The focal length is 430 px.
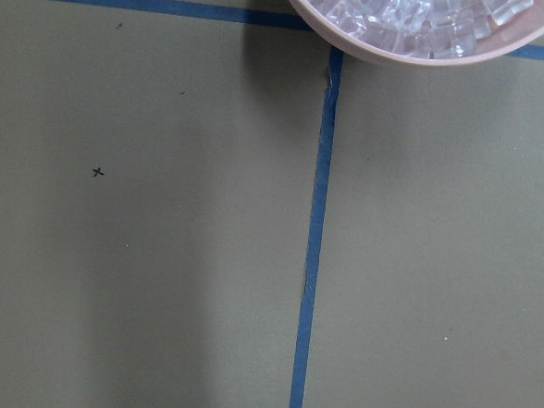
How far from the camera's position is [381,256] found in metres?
0.329

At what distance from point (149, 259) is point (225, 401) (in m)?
0.126

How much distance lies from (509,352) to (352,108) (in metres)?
0.231

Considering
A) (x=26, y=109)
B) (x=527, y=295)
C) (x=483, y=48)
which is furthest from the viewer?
(x=527, y=295)

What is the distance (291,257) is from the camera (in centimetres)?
32.6

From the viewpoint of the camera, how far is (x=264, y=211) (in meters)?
0.323

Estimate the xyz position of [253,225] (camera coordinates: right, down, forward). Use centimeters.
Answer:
(-1.4, 1.6, 32.4)

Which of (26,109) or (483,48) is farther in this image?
(26,109)

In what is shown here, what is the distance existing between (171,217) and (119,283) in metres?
0.064

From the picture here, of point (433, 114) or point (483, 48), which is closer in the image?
point (483, 48)

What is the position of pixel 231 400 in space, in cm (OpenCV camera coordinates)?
(-3.1, 15.3, 33.2)

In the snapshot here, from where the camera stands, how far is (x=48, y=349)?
325 mm

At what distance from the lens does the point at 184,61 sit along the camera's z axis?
1.030 feet

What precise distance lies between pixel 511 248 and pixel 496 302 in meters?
0.044

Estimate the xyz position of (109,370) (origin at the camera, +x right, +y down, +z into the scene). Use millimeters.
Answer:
(-125, 128, 328)

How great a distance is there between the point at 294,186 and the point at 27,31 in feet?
0.728

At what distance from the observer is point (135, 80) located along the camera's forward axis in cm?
31.4

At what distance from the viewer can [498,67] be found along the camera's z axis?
0.322 meters

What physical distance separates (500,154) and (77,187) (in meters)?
0.320

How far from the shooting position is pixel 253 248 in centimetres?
32.5

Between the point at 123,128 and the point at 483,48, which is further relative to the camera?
the point at 123,128

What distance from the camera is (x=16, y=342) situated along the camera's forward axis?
32.4 cm

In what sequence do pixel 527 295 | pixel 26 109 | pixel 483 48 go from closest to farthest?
1. pixel 483 48
2. pixel 26 109
3. pixel 527 295
